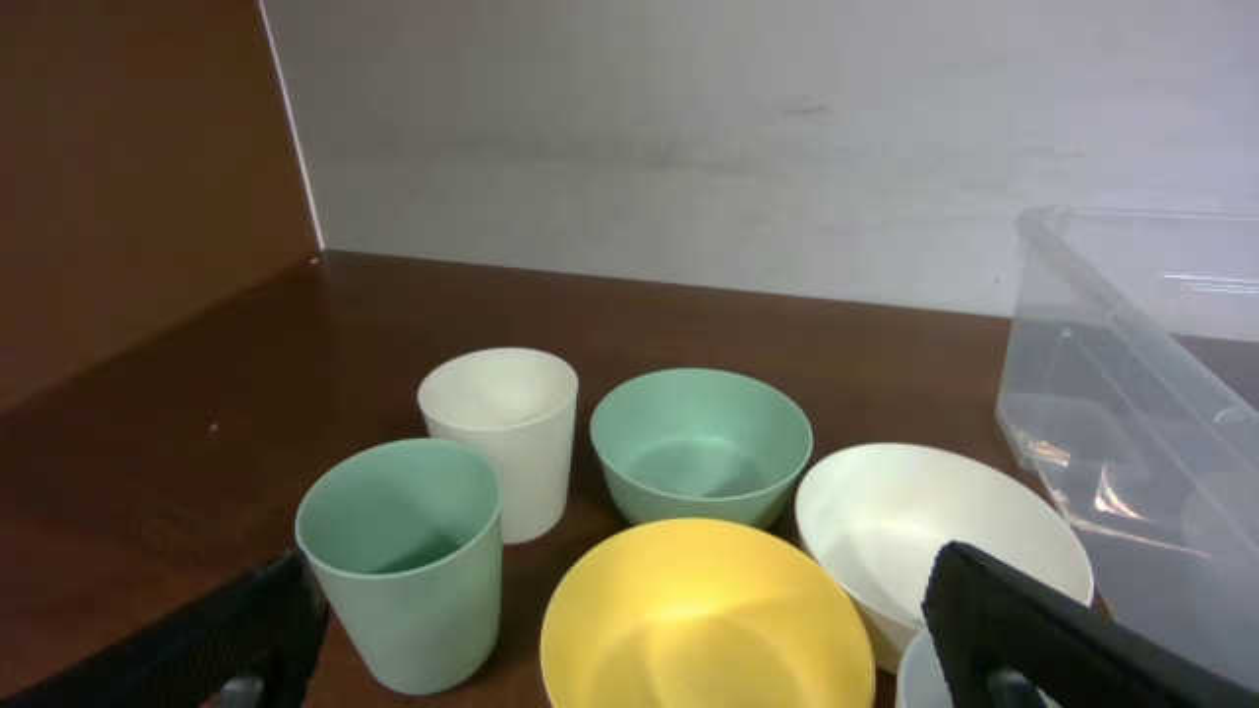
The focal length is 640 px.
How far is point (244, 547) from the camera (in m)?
0.335
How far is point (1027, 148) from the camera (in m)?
0.510
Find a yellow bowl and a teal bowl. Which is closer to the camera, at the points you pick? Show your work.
Yellow bowl: pixel (701, 620), depth ~ 28.7 cm
Teal bowl: pixel (701, 433), depth ~ 40.9 cm
Comparison: 28.7 < 40.9
Closer: yellow bowl
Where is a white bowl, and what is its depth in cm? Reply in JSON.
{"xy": [894, 500], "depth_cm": 34.1}
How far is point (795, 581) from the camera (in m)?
0.268
